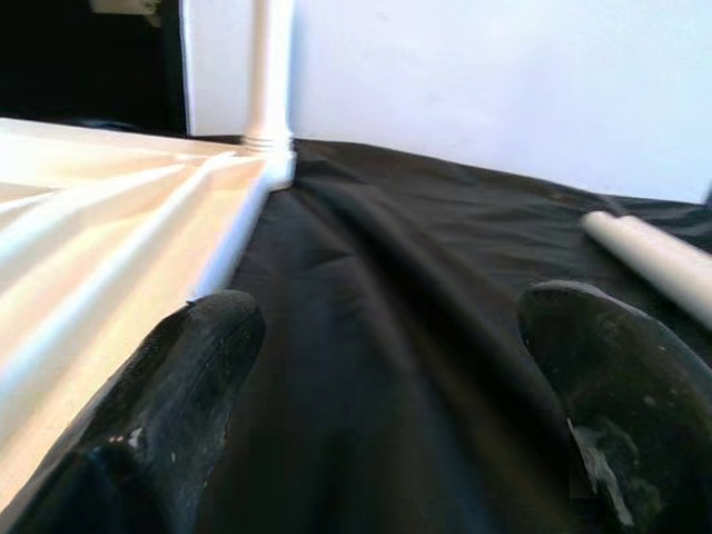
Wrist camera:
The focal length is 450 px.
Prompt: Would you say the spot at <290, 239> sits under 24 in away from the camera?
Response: yes

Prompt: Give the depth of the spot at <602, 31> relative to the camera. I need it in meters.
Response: Somewhere near 0.544 m.

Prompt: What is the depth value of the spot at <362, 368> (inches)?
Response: The depth is 7.9 in.

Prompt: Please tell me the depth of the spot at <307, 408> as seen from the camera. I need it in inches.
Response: Estimated at 7.0 in.

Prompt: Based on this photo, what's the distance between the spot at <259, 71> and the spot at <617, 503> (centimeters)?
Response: About 41.5 cm apart.

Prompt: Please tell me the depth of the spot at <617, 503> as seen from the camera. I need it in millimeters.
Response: That's 68 mm.

